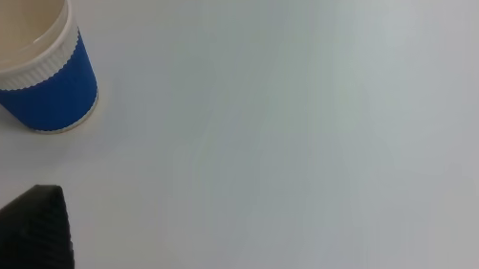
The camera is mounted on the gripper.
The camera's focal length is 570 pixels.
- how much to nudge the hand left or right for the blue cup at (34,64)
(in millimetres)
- Should be 144 mm to the left.
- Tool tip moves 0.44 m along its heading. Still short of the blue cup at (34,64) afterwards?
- No
